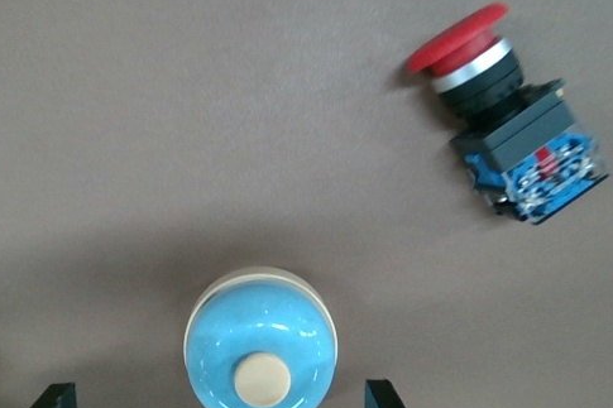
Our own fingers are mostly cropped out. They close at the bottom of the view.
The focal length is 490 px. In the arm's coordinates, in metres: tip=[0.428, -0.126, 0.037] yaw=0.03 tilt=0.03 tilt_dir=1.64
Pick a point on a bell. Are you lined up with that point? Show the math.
Bell: at (262, 364)
Where the gripper would land: (222, 374)
Offset right in the image ≈ 0.015 m
Offset up in the image ≈ 0.006 m
Image right, in the arm's axes = (cos(yaw), sin(yaw)) = (cos(0.03), sin(0.03)) = (1.000, 0.030)
Image up, in the arm's axes = (-sin(yaw), cos(yaw)) = (-0.030, 1.000)
Move = offset right × image right + offset up × image up = 0.015 × (1.000, 0.030) + 0.006 × (-0.030, 1.000) = (0.015, 0.006) m
New position = tip + move = (0.428, -0.126) + (0.015, 0.006) = (0.443, -0.120) m
Length of the move = √(0.015² + 0.006²) = 0.016 m
Lined up (within 0.02 m)? 0.016 < 0.02, so yes
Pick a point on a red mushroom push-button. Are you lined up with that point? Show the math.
Red mushroom push-button: at (491, 121)
Where the gripper would land: (222, 374)
Offset right in the image ≈ 0.102 m
Offset up in the image ≈ 0.091 m
Image right, in the arm's axes = (cos(yaw), sin(yaw)) = (cos(0.03), sin(0.03)) = (1.000, 0.030)
Image up, in the arm's axes = (-sin(yaw), cos(yaw)) = (-0.030, 1.000)
Move = offset right × image right + offset up × image up = 0.102 × (1.000, 0.030) + 0.091 × (-0.030, 1.000) = (0.099, 0.094) m
New position = tip + move = (0.428, -0.126) + (0.099, 0.094) = (0.527, -0.032) m
Length of the move = √(0.099² + 0.094²) = 0.137 m
Lined up (within 0.02 m)? 0.137 ≥ 0.02, so no
